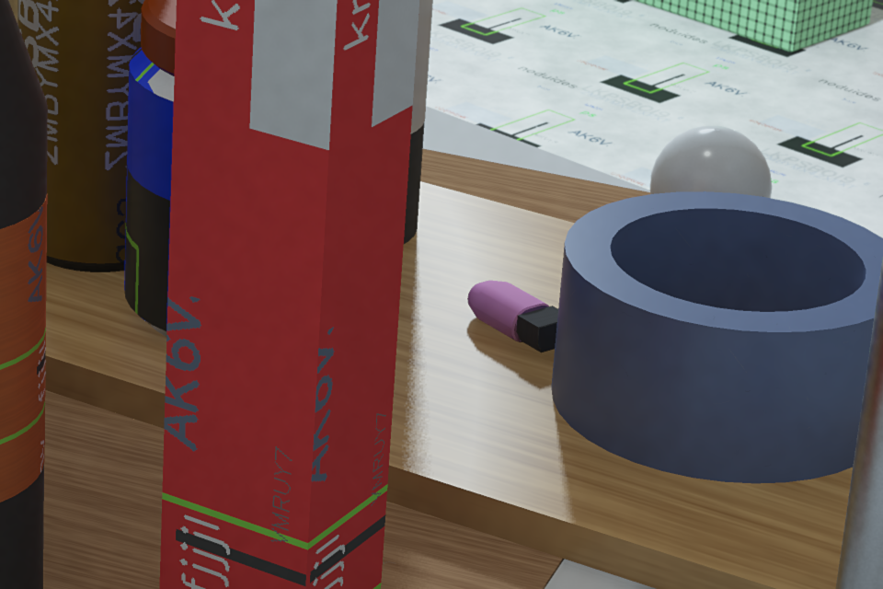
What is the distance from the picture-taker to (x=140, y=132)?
0.85 metres

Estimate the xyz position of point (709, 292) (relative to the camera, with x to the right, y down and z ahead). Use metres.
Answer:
(0.084, -0.001, 0.884)

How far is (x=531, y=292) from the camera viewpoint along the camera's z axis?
3.030ft

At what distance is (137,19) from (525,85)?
8.032 ft

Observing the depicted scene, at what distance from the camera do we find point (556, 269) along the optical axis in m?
0.94

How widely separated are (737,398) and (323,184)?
18.7 centimetres

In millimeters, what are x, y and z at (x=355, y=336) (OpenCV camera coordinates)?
(-21, 10, 692)

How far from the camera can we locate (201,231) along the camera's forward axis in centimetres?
68.3

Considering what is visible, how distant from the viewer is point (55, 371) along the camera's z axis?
85.7cm

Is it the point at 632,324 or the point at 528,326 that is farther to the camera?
the point at 528,326

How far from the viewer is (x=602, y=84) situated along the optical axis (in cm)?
333.5

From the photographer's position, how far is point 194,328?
0.69 meters

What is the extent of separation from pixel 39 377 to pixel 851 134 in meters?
2.59

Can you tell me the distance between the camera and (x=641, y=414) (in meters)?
0.81

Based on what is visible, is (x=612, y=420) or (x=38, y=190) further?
(x=612, y=420)

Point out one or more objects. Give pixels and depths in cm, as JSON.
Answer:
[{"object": "plug", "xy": [515, 314], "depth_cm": 88.2}]

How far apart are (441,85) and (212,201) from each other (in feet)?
8.62

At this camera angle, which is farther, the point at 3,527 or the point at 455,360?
the point at 455,360
